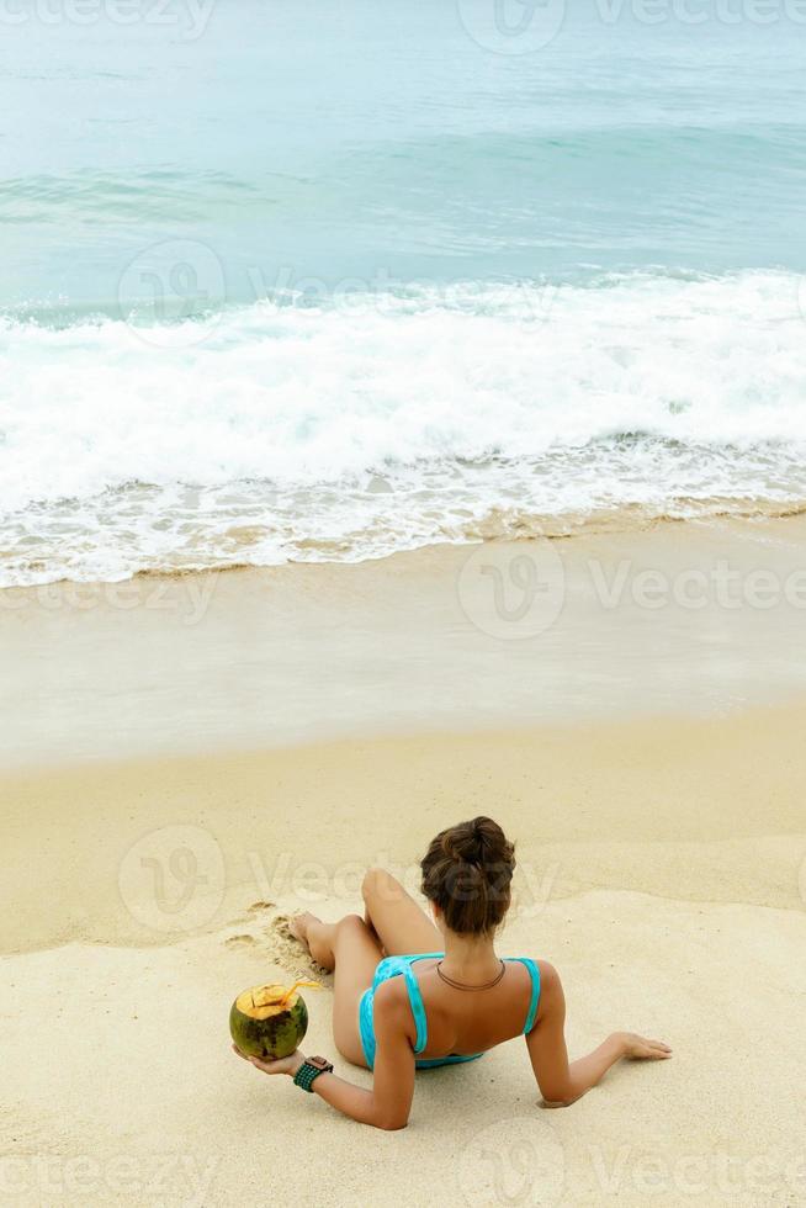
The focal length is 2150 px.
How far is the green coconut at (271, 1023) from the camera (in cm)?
544.5
